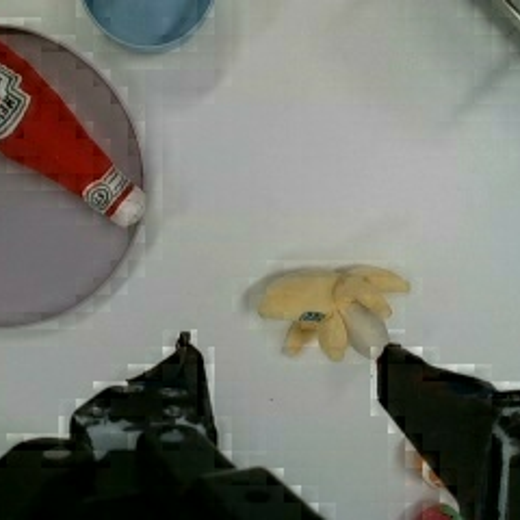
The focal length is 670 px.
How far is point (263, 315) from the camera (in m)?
0.594
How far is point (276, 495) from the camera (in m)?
0.084
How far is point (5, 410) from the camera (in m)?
0.585
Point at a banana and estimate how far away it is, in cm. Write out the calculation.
Location: (328, 304)
Edge pixels: (261, 317), (391, 310)
Size in pixels = √((391 - 261)² + (317 - 310)²) = 130 px
True size ≈ 11.4 cm
Distance = focal length × true size / size in pixels = 670 × 11.4 / 130 = 58.8 cm
